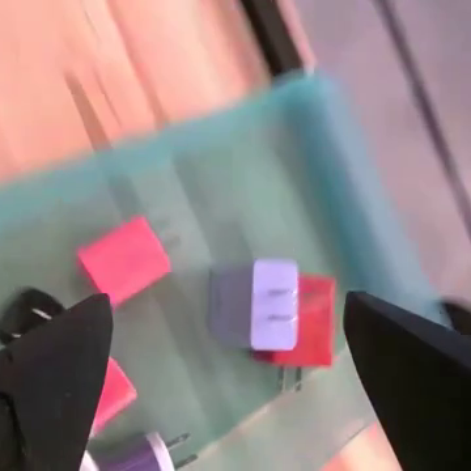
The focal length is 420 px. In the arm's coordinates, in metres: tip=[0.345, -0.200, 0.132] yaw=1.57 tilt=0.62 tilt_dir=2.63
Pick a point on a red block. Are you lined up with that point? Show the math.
Red block: pixel (123, 258)
Where the gripper would land, going straight down: (133, 307)
Offset right in the picture ≈ -0.013 m
Offset up in the picture ≈ 0.024 m
Picture right, in the arm's axes = (cos(yaw), sin(yaw)) = (cos(1.57), sin(1.57)) = (0.001, 1.000)
Picture up, in the arm's axes = (-sin(yaw), cos(yaw)) = (-1.000, 0.001)
Move = offset right × picture right + offset up × picture up = -0.013 × (0.001, 1.000) + 0.024 × (-1.000, 0.001) = (-0.024, -0.013) m
New position = tip + move = (0.345, -0.200) + (-0.024, -0.013) = (0.321, -0.213) m
Length of the move = √((-0.024)² + (-0.013)²) = 0.027 m
Lined up (within 0.02 m)? 0.027 ≥ 0.02, so no
